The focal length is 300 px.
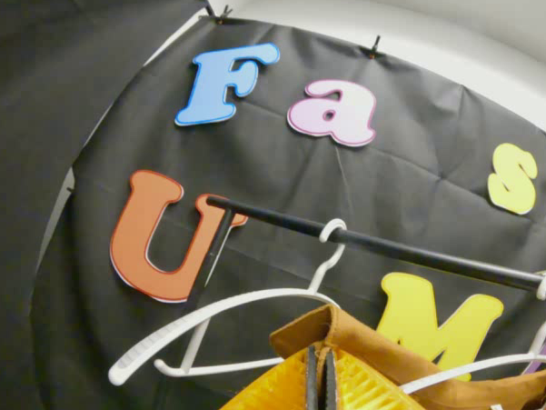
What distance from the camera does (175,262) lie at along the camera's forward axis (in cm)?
57.9

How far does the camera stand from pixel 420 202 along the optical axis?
1.907 ft

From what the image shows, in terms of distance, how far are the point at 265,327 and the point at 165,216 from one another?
33.8 cm

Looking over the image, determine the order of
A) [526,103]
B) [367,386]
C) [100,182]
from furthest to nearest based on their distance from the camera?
[526,103]
[100,182]
[367,386]

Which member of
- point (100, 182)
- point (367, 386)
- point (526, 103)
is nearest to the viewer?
point (367, 386)

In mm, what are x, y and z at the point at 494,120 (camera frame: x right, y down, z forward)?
(625, -298, 630)

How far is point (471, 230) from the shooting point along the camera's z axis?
548 mm

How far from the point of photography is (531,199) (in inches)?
21.63

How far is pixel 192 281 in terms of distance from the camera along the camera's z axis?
55.7cm

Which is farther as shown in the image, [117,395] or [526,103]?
[526,103]

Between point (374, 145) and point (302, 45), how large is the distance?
0.411 meters

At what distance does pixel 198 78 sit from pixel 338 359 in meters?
0.779

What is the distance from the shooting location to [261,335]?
1.722 ft

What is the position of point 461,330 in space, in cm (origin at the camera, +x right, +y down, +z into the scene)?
(39.4, 30.5, 46.9)

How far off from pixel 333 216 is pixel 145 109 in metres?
0.560

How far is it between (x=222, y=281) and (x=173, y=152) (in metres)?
0.353

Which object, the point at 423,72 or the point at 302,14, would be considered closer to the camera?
the point at 423,72

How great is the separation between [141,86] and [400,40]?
3.997 feet

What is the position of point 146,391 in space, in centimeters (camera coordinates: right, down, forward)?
(-33.1, 48.7, 51.2)

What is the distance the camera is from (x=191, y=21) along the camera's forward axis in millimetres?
744

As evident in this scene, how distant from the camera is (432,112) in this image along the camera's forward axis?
652 millimetres

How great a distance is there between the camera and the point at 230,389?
49.8 cm
